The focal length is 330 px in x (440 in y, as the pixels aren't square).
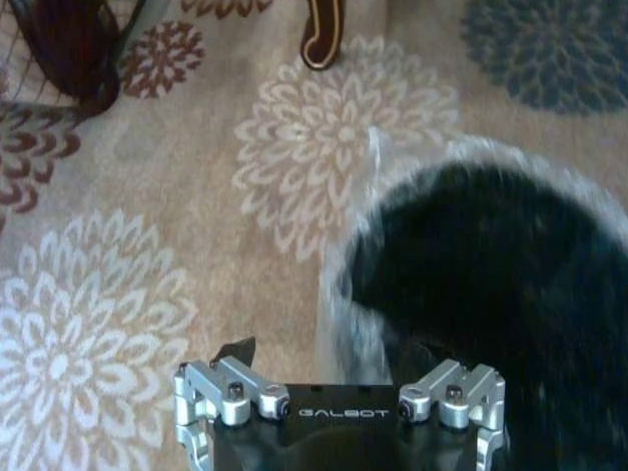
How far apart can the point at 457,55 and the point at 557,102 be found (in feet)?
0.674

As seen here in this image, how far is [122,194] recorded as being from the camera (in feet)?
2.100

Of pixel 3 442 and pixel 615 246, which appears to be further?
pixel 3 442

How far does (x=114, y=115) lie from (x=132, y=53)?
0.169 m

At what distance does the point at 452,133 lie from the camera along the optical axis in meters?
0.625

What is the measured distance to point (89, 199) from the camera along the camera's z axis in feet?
2.111

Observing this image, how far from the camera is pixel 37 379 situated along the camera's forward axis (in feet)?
1.654

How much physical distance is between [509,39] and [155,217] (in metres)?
0.787

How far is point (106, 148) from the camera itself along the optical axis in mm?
698

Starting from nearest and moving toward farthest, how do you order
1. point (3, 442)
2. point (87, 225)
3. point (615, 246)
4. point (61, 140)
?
point (615, 246)
point (3, 442)
point (87, 225)
point (61, 140)

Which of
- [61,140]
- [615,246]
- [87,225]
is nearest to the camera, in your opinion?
[615,246]

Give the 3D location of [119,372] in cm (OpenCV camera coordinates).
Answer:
(-29.8, 15.7, 49.6)

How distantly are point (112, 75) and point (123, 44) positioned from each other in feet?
0.398

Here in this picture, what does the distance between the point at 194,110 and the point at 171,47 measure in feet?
0.674

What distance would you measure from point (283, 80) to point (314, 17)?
0.383 ft

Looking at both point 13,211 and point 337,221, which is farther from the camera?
point 13,211

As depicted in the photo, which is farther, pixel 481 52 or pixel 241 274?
pixel 481 52

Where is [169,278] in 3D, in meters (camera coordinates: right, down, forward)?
(-0.247, 0.054, 0.555)

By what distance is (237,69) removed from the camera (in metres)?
0.762

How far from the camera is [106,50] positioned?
29.13 inches

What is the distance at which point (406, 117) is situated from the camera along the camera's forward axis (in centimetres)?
65.0

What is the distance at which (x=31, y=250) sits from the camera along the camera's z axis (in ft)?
1.990

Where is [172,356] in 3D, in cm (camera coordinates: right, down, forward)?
(-21.8, 13.9, 49.9)
